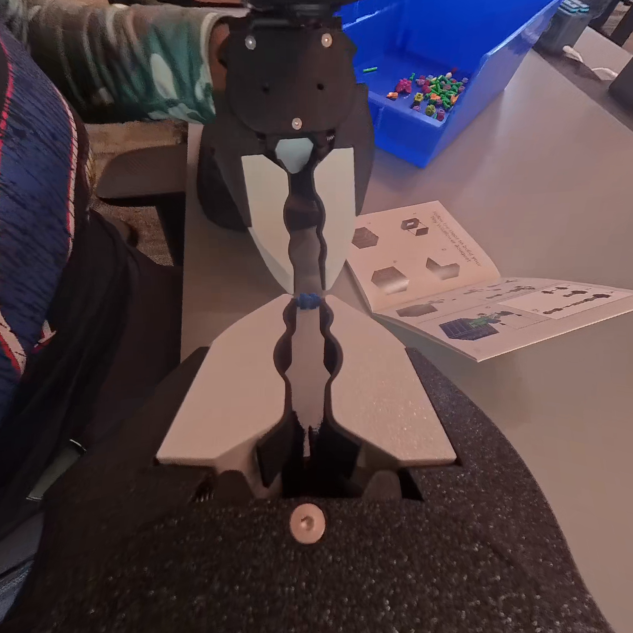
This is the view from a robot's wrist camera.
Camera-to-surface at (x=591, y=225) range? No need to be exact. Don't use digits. thirty centimetres
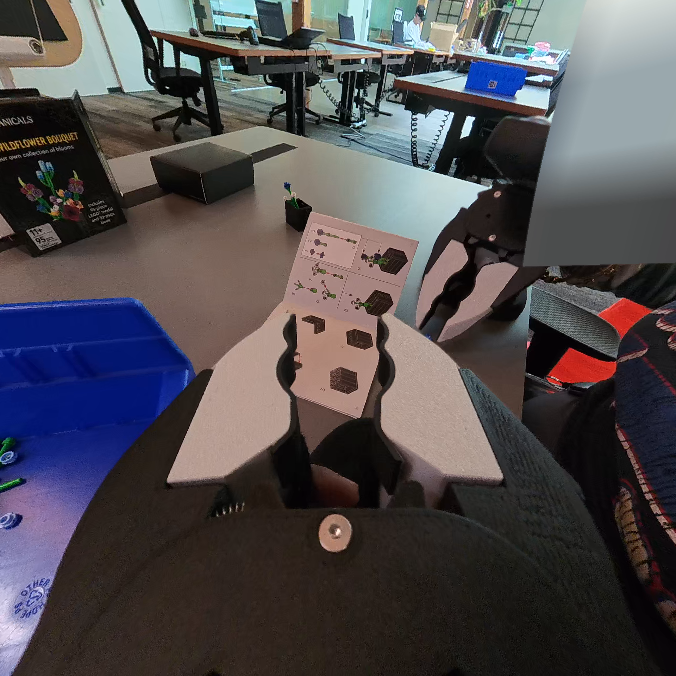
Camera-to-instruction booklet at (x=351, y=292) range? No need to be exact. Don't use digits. thirty centimetres
